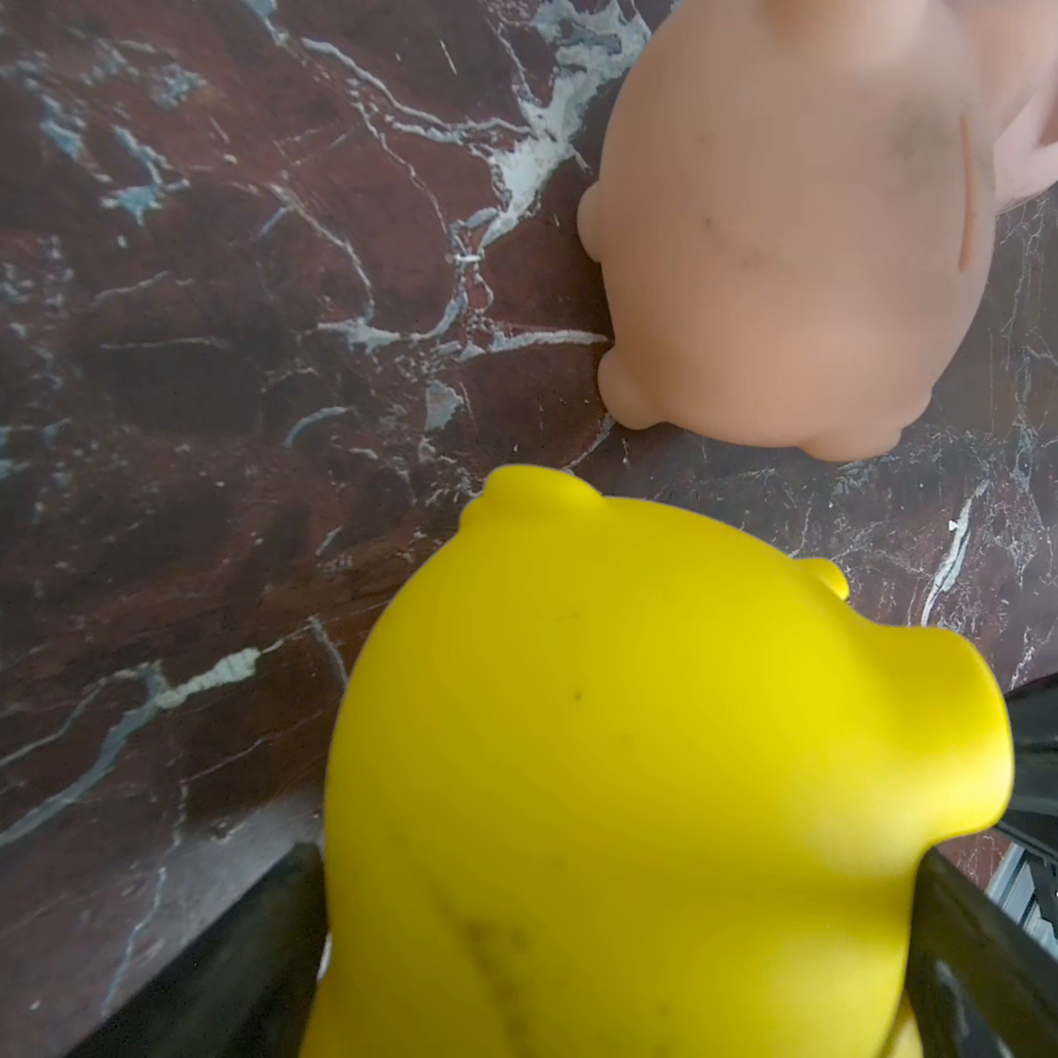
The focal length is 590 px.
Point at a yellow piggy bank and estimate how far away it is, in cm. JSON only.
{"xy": [651, 777], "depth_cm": 7.2}
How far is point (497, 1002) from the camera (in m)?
0.068
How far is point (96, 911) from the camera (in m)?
0.121
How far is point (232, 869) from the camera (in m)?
0.135
